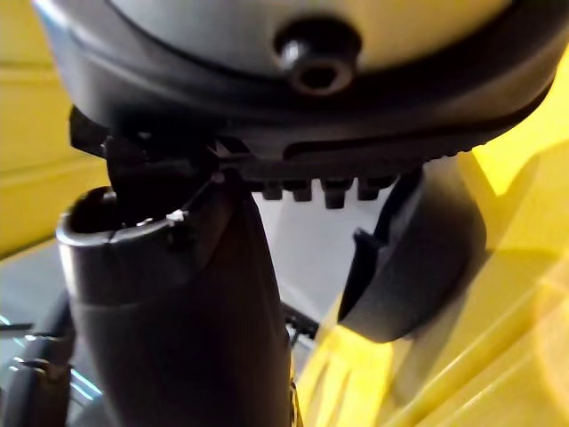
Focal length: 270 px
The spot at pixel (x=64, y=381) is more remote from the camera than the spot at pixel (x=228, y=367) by 4.2 inches.
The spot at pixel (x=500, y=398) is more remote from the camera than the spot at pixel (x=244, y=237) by 0.9 inches.
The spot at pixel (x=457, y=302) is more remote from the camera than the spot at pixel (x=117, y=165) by 3.0 inches.
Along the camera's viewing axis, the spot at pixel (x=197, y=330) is 2.5 inches out.
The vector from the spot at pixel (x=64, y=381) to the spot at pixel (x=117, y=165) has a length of 7.9 inches.
